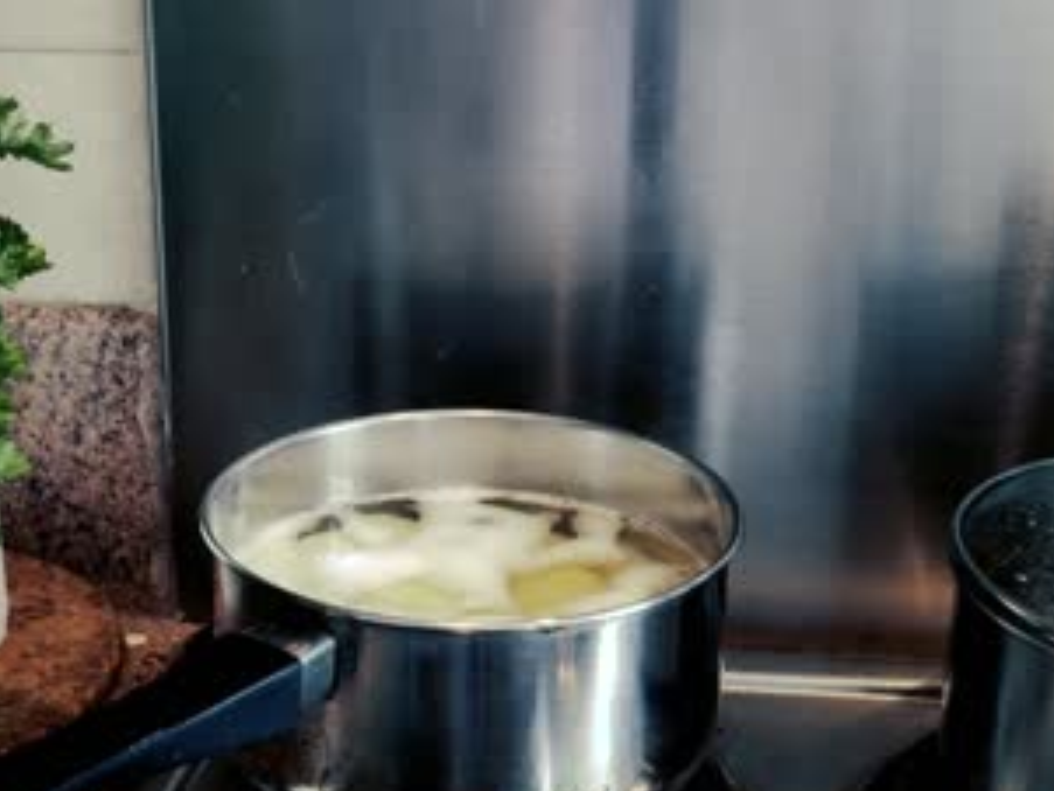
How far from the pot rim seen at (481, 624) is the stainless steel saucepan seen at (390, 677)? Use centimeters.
3.6 cm
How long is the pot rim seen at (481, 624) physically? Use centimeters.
17.3 cm
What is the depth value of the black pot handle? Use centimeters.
84.2 cm
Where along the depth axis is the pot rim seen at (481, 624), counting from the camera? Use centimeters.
88.5 cm
